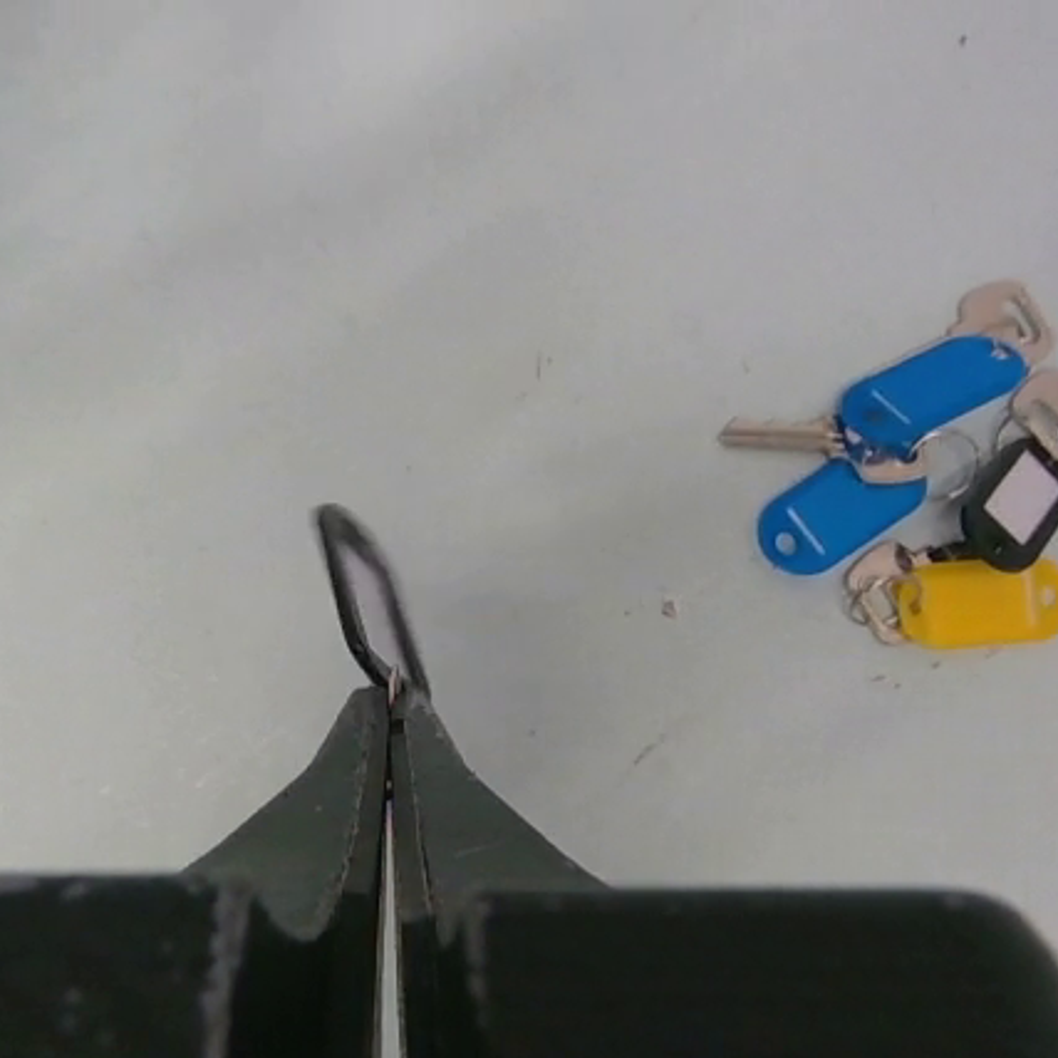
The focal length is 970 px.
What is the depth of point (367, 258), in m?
0.246
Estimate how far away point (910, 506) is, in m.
0.242
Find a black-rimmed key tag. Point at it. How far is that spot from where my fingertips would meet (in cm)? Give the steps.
Where the fingertips would meet: at (390, 710), depth ≈ 14.9 cm
Black-rimmed key tag: at (1022, 496), depth ≈ 24.0 cm
Forward = object depth − fingertip depth = 24.0 − 14.9 = 9.1 cm
Right of the fingertips ≈ 15.8 cm
Down from the fingertips ≈ -4.3 cm
Straight-line distance = √(forward² + right² + down²) = √(9.1² + 15.8² + (-4.3)²) = 18.7 cm
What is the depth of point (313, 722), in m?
0.234
